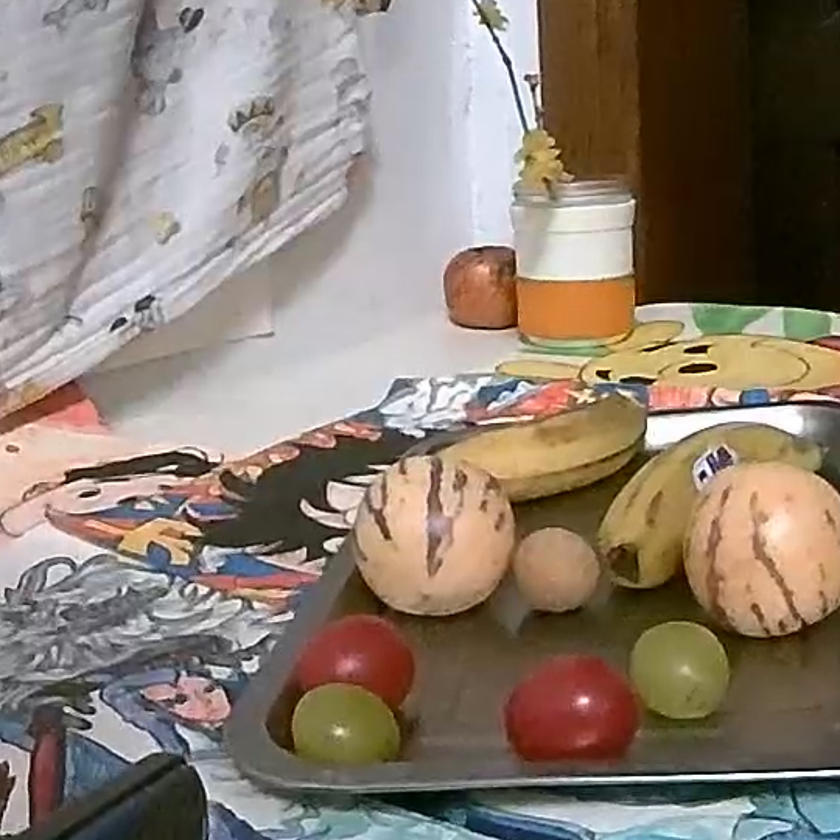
[request] What's the depth to the large tan round fruit at column 770, row 560? Measure in centimetres.
[reply] Its depth is about 32.5 centimetres.
[request] What's the depth to the red tomato at column 571, row 707? Measure in centimetres.
[reply] Close to 26.5 centimetres.
[request] Does the red tomato at column 571, row 707 fit in 1.8 centimetres of space side to side? Answer yes or no.
[reply] No
